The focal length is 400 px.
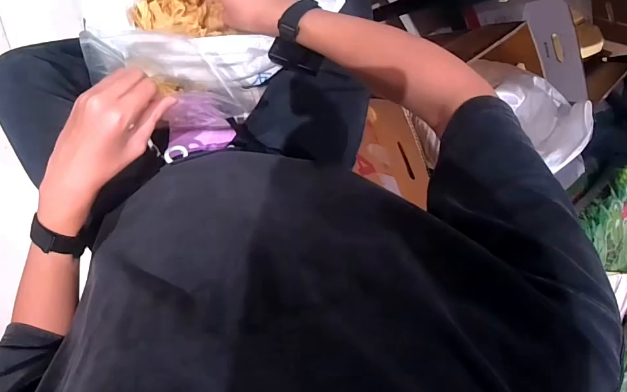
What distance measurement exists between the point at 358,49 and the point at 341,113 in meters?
0.203

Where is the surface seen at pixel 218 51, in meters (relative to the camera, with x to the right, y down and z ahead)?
(-0.119, -0.191, 0.494)

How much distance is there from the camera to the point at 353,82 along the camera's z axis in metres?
0.537

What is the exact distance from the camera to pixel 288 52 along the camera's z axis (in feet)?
1.586

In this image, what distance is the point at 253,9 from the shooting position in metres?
0.456

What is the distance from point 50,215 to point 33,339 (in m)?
0.137

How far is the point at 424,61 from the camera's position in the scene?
350 millimetres

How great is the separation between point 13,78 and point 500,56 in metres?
1.041

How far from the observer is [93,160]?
1.033 ft

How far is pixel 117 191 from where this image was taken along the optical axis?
510 mm

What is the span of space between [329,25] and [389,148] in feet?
1.586

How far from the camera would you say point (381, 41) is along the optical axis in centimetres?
37.2

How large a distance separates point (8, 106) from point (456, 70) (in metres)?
0.599

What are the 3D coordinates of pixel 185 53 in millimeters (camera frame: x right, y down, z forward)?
(-161, -188, 485)

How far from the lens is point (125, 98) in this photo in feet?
1.017

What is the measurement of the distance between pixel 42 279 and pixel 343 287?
295 mm

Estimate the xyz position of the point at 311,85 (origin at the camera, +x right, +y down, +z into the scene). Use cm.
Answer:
(0.2, -16.6, 60.2)

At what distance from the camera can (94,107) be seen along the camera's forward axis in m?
0.300
